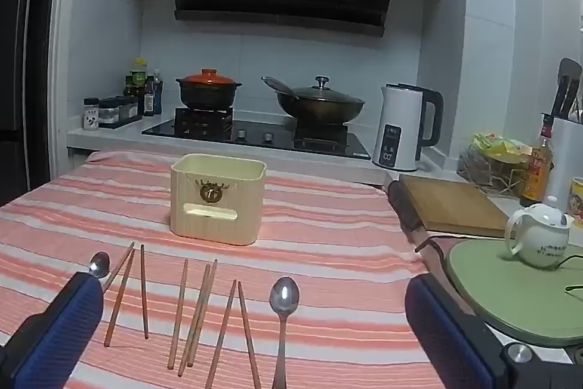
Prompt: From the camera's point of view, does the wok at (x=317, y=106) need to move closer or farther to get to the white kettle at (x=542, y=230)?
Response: closer

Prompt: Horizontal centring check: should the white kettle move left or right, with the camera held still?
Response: left

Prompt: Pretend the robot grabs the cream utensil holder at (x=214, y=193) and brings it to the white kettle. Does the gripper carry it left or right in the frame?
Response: right

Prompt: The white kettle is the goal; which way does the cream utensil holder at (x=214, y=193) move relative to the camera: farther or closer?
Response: closer

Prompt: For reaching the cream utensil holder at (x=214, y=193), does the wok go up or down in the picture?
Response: down

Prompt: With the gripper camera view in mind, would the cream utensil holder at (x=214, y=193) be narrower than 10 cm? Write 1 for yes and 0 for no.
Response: 0

